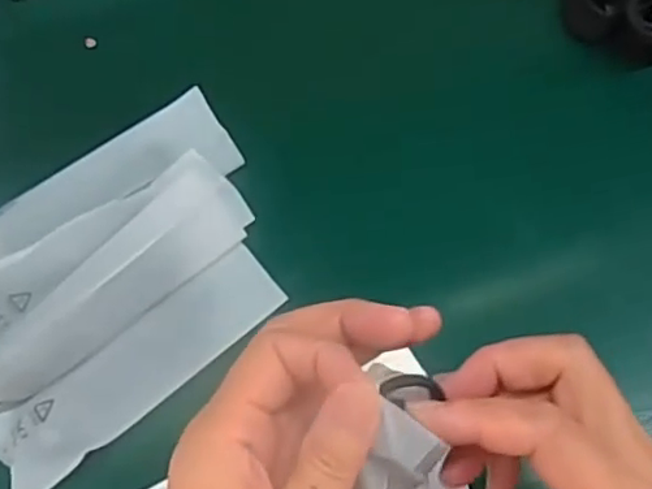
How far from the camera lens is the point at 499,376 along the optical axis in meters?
0.25

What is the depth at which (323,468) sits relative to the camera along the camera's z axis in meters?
0.22

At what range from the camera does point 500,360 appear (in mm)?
253

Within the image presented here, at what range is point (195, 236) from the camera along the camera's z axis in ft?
1.28

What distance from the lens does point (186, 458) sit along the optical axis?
9.17 inches

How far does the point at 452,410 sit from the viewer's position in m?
0.24

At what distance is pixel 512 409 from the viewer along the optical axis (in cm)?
23.2

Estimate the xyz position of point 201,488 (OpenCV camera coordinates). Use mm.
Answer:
(-37, 73, 227)

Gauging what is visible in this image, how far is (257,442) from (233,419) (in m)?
0.01

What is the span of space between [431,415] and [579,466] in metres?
0.05

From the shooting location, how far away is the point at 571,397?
0.799 feet

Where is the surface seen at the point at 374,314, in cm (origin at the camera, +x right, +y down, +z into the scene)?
(1.8, 2.4, 25.9)

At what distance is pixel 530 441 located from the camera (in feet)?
0.74

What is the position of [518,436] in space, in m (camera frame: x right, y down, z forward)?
(0.061, 0.060, 0.227)
